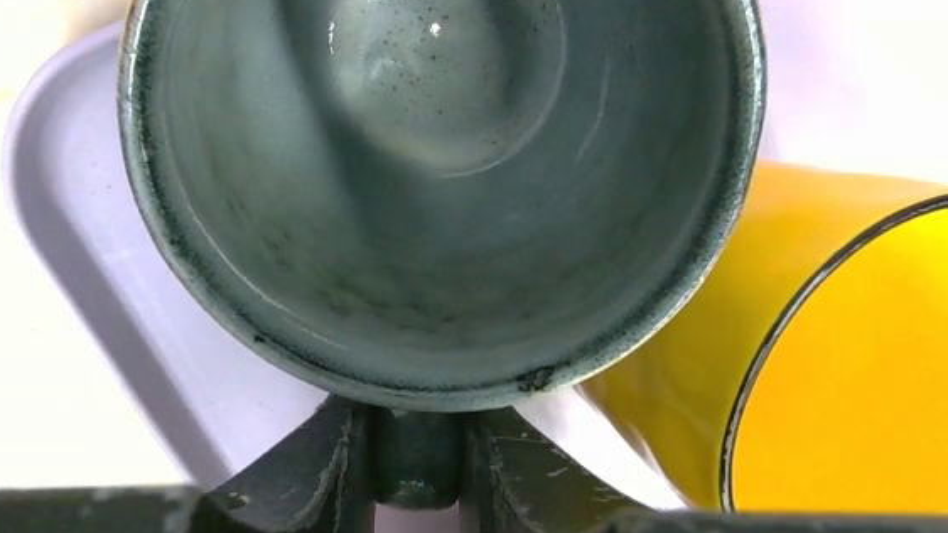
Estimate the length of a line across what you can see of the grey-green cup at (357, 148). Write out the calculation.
Actual size ~ 8.4 cm
Edges: (123, 148), (754, 148)
Size in the image = 754 - 123 = 631 px
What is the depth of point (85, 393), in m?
0.172
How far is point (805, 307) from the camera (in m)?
0.196
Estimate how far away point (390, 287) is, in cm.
11.2
